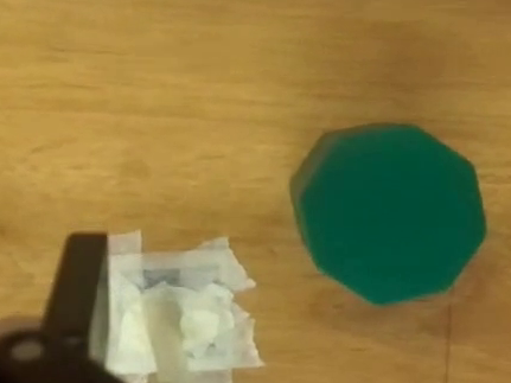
A grasp on the green block @ <391, 215> requires a jaw opening of about 38 mm.
The distance from the camera to the green block @ <391, 215> is 180 mm.
